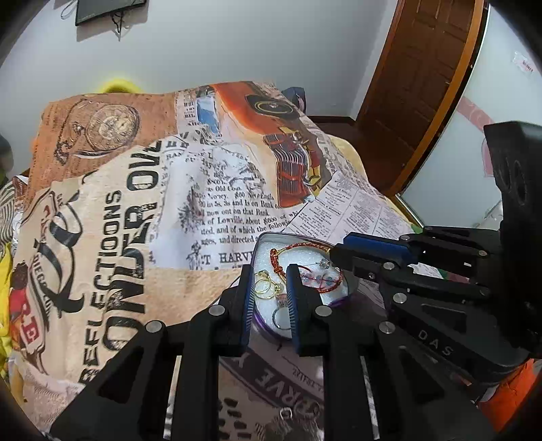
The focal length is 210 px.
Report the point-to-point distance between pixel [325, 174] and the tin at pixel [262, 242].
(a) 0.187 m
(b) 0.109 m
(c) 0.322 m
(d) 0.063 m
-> (a) 0.187 m
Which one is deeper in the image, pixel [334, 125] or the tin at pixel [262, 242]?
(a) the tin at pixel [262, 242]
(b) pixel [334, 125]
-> (b) pixel [334, 125]
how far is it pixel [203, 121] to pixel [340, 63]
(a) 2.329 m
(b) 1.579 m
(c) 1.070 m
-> (b) 1.579 m
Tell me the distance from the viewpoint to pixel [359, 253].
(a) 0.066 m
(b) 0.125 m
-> (b) 0.125 m
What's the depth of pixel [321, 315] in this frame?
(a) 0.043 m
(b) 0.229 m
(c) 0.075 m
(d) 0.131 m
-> (c) 0.075 m
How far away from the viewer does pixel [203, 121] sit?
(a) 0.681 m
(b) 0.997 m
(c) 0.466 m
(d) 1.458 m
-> (c) 0.466 m
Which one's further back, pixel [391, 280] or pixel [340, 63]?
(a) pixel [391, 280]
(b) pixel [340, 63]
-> (b) pixel [340, 63]
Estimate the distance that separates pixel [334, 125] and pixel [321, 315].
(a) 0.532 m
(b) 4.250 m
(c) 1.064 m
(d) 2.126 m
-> (d) 2.126 m
